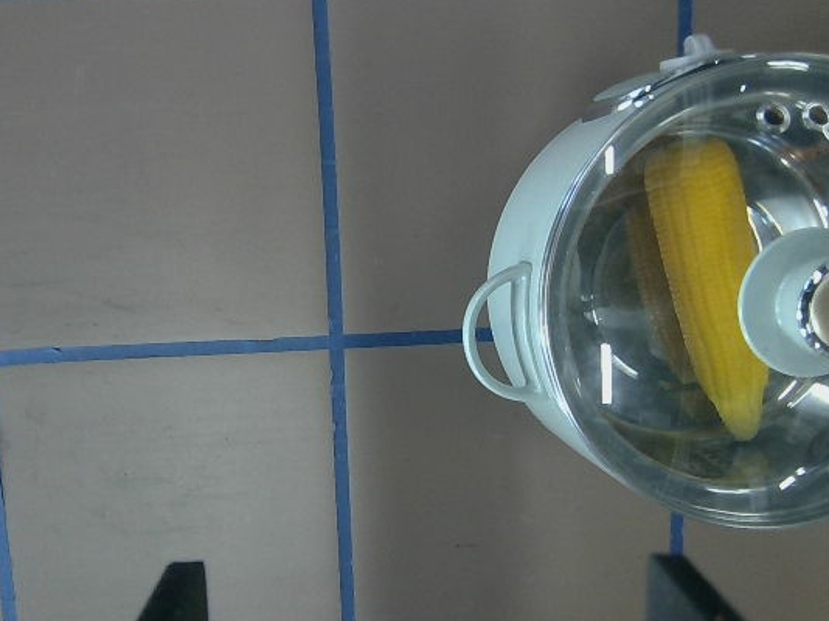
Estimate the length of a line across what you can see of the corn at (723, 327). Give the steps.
Actual size ≈ 18.3 cm
Opposite edges: (684, 139), (747, 439)
Size in pixels = √((747 - 684)² + (439 - 139)²) = 307 px
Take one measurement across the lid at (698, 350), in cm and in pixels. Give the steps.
Actual size ≈ 24.7 cm
Opposite edges: (698, 53), (698, 516)
Size in pixels = 516 - 53 = 463 px
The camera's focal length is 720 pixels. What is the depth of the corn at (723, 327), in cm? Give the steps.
Distance = focal length · actual size / size in pixels = 720 · 18.3 / 307 = 42.9 cm
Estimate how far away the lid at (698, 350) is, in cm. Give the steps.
Distance = focal length · actual size / size in pixels = 720 · 24.7 / 463 = 38.4 cm
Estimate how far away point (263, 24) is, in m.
0.468
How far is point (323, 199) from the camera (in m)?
0.483
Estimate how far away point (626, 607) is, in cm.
52.3
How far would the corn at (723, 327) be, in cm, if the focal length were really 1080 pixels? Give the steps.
Distance = focal length · actual size / size in pixels = 1080 · 18.3 / 307 = 64.4 cm
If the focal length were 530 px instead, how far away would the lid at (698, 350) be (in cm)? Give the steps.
Distance = focal length · actual size / size in pixels = 530 · 24.7 / 463 = 28.3 cm
